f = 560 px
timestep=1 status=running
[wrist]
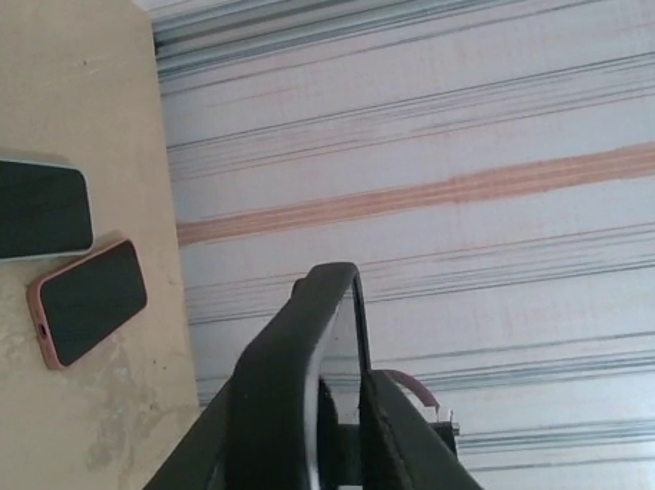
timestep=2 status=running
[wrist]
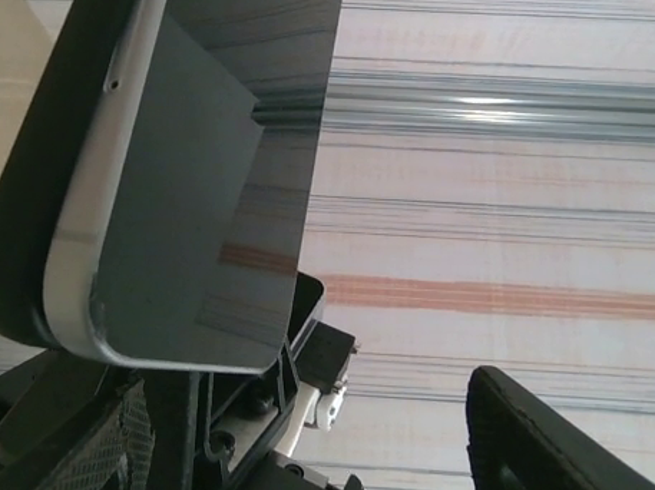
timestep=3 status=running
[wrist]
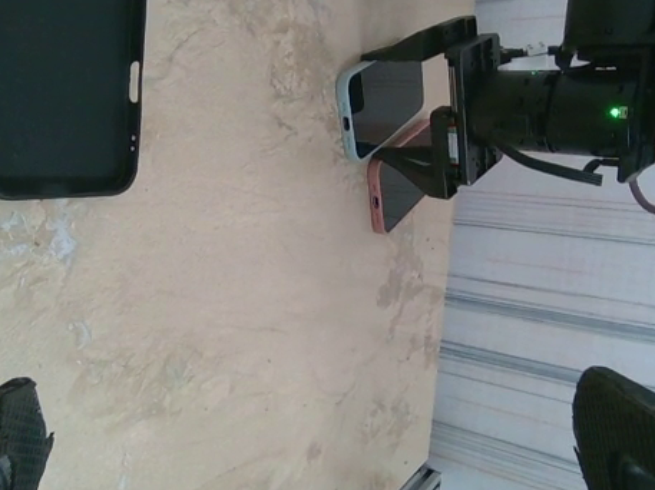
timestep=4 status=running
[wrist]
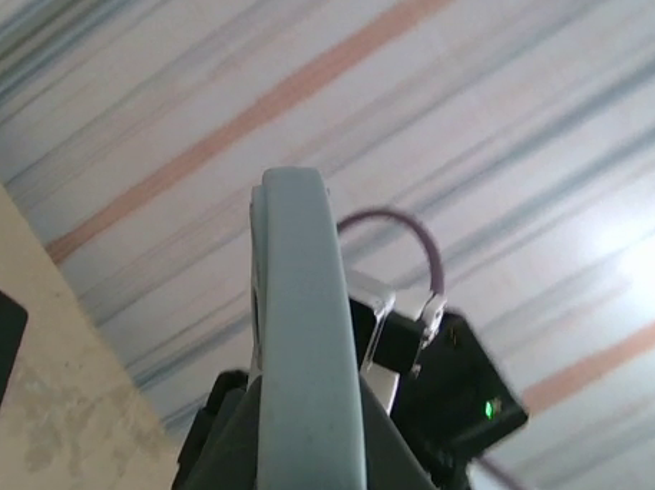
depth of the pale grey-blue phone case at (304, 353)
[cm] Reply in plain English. 7.1 cm or so.
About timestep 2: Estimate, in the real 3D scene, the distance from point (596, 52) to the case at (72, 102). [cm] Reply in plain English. It comes to 70.8 cm.
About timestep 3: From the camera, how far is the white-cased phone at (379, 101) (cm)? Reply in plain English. About 47.4 cm from the camera.
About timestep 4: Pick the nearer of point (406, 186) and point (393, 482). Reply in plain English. Point (393, 482).
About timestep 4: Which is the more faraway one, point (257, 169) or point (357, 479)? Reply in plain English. Point (257, 169) is the more distant one.
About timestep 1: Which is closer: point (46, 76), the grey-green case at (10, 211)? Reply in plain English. Looks like the grey-green case at (10, 211).
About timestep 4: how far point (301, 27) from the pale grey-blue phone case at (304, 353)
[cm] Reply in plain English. approx 70.2 cm
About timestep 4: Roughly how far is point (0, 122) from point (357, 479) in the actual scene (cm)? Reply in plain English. About 84.9 cm.
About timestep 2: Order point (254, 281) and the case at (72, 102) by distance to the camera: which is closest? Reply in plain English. The case at (72, 102) is in front.
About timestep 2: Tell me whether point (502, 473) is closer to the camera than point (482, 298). Yes.
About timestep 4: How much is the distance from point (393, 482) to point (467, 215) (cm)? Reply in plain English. Best guess: 70.4 cm.
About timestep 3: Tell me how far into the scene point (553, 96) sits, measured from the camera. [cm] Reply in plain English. 37.3 cm from the camera.
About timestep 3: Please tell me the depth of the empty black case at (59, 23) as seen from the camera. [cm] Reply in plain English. I'd say 21.5 cm.
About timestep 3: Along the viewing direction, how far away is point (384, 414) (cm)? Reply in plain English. Roughly 60.0 cm from the viewpoint.
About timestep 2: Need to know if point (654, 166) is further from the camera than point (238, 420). Yes.
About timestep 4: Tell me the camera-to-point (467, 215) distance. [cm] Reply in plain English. I'd say 74.3 cm.
